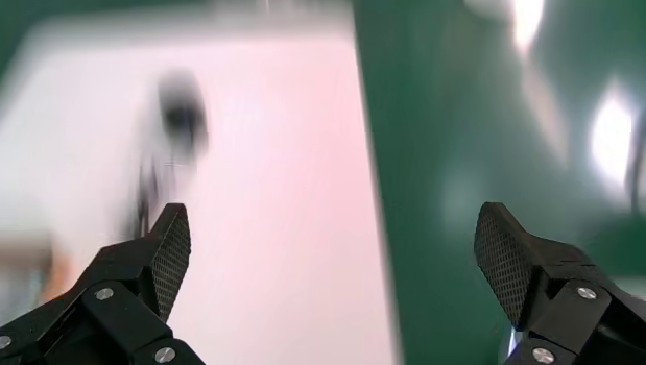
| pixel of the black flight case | black flight case not found |
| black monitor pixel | not found |
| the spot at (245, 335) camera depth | 360 mm |
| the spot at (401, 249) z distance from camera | 374 mm |
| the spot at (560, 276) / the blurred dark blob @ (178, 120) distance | 367 mm |
